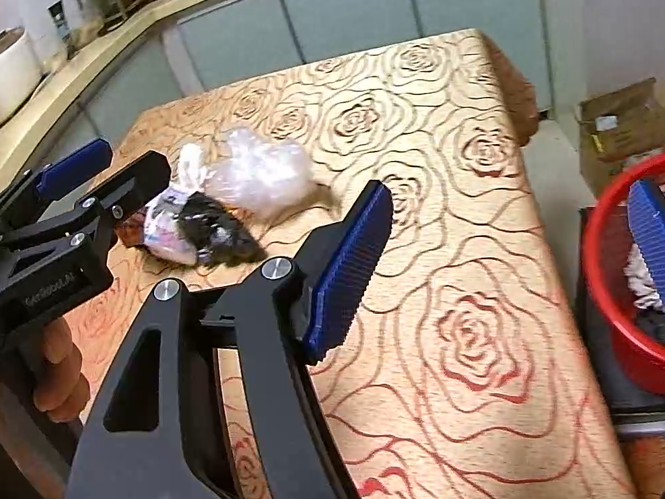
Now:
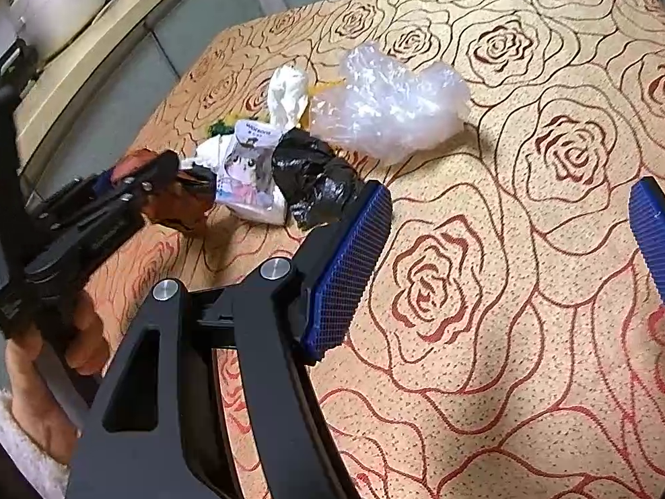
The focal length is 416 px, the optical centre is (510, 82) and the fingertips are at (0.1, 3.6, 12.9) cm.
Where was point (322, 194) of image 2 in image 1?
[216, 240]
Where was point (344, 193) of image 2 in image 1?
[231, 238]
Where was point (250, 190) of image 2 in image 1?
[173, 236]
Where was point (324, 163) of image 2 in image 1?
[218, 216]
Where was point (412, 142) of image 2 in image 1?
[277, 200]
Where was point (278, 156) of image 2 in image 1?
[185, 212]
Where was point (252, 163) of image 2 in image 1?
[173, 216]
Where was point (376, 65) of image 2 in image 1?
[248, 142]
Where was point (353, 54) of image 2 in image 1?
[233, 134]
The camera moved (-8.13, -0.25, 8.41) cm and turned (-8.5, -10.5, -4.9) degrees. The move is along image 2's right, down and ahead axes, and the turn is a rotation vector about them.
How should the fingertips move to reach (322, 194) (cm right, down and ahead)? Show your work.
Match in image 1: (216, 240)
Lens distortion: too large to triangulate
Depth by eye ≈ 23.5 cm
Right of the camera ≈ -11.8 cm
Down from the camera ≈ 7.0 cm
Offset = (right, down, depth) - fingertips = (-11.8, 7.0, 23.5) - (0.1, 3.6, 12.9) = (-11.9, 3.4, 10.6) cm
Between the fingers? no
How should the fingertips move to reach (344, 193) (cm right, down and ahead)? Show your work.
Match in image 1: (231, 238)
Lens distortion: too large to triangulate
Depth by eye ≈ 23.7 cm
Right of the camera ≈ -10.3 cm
Down from the camera ≈ 6.9 cm
Offset = (right, down, depth) - fingertips = (-10.3, 6.9, 23.7) - (0.1, 3.6, 12.9) = (-10.4, 3.3, 10.8) cm
Between the fingers? no
